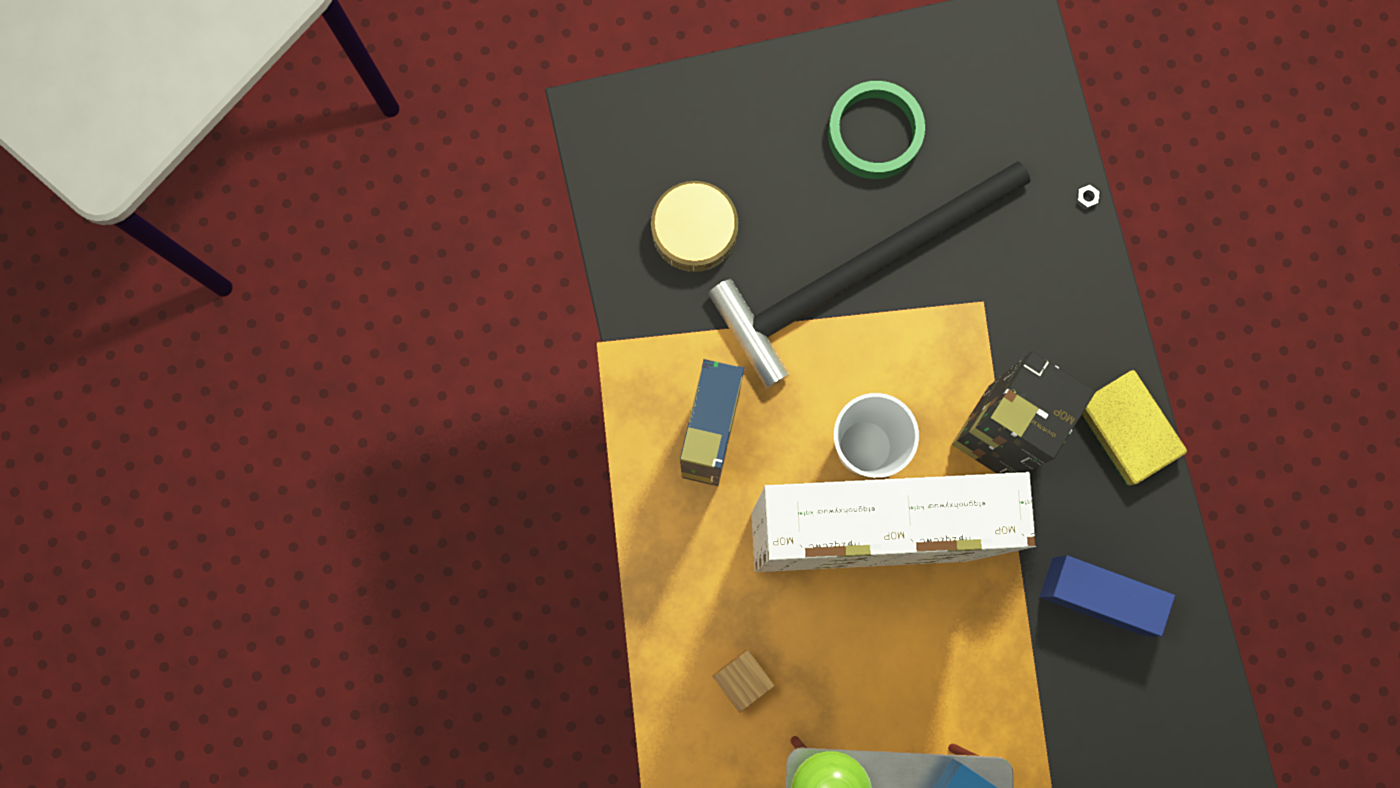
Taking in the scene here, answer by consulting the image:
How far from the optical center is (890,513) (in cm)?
113.8

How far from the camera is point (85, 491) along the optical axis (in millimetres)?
2236

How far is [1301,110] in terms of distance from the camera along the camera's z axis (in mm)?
2329

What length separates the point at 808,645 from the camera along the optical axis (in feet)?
4.640

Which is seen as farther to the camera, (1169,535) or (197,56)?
(197,56)

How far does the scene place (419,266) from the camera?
2.289m

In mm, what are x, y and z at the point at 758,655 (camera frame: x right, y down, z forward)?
(56, 249, 1413)

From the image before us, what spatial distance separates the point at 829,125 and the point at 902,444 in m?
0.332

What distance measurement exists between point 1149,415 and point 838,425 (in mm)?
311

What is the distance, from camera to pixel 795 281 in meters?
1.468

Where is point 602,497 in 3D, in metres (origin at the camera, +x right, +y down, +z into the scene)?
(-0.147, 0.156, 2.235)

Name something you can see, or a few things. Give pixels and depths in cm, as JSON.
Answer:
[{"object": "box", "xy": [711, 422], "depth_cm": 127.5}]

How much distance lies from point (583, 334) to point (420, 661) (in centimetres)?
54.7

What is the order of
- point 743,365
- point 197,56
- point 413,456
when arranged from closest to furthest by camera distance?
point 743,365 → point 197,56 → point 413,456

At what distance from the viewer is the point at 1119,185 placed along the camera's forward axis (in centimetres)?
231.0

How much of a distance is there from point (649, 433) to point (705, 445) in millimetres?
181

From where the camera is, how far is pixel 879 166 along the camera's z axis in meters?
1.461
